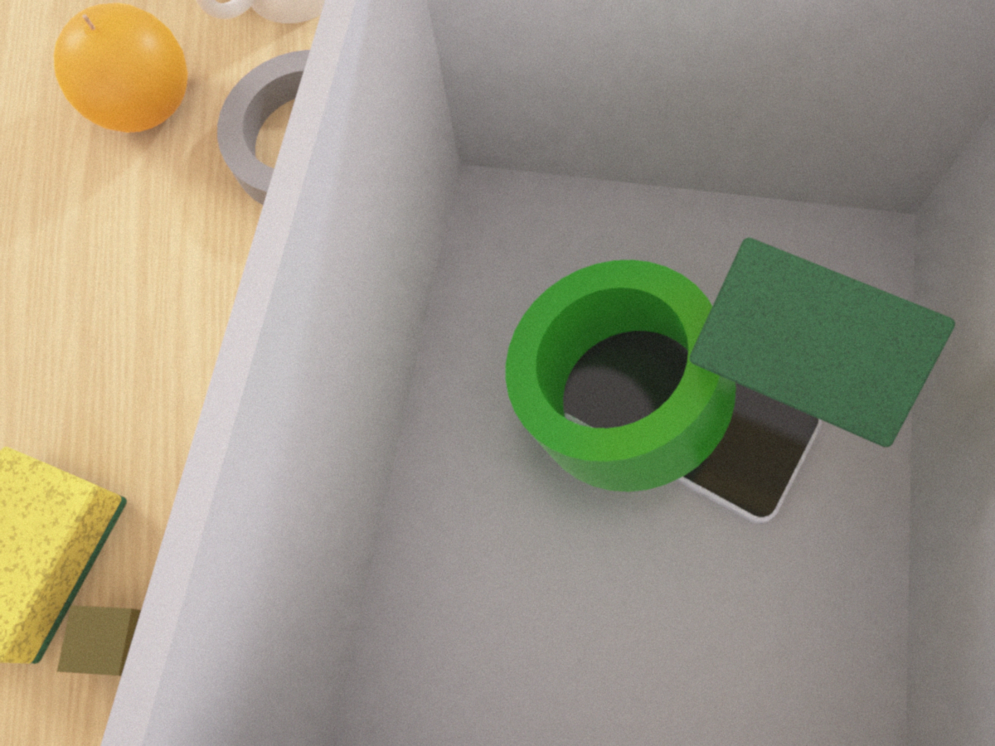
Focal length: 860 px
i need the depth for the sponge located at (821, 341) About 35.5 cm
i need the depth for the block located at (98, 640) About 42.9 cm
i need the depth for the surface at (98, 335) About 52.4 cm
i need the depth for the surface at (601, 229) About 52.0 cm
